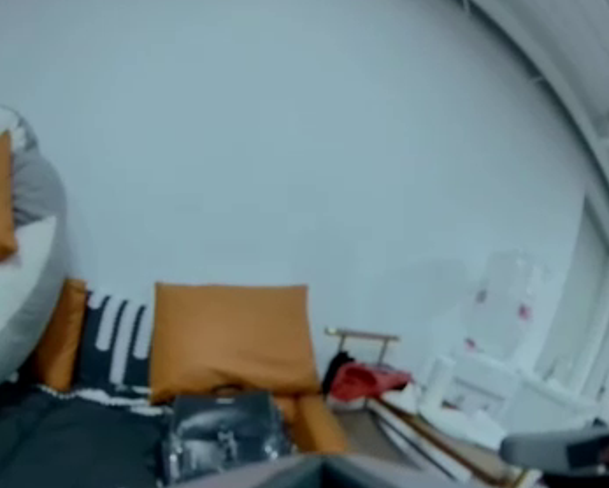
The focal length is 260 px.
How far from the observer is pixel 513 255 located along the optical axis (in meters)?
0.970

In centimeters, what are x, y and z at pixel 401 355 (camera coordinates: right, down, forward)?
(43.9, 48.4, 106.4)

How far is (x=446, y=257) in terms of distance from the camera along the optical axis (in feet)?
3.840

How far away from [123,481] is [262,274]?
2.409 ft

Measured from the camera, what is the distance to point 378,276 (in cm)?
106.3

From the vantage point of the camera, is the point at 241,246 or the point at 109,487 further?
the point at 241,246

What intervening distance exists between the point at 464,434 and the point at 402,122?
1.196 meters

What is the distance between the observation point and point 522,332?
0.851 meters

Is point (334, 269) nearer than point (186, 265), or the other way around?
point (186, 265)

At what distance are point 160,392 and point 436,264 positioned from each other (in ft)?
3.916

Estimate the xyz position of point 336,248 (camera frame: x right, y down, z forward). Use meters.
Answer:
(0.120, 0.015, 1.021)

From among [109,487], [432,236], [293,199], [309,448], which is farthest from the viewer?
[432,236]

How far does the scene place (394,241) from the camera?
1.094 m

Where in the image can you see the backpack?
[220, 434]

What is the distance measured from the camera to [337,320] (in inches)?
39.32

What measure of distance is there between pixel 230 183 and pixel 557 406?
7.534 ft

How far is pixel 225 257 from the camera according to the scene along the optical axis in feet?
2.970

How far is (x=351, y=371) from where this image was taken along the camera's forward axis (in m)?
0.706
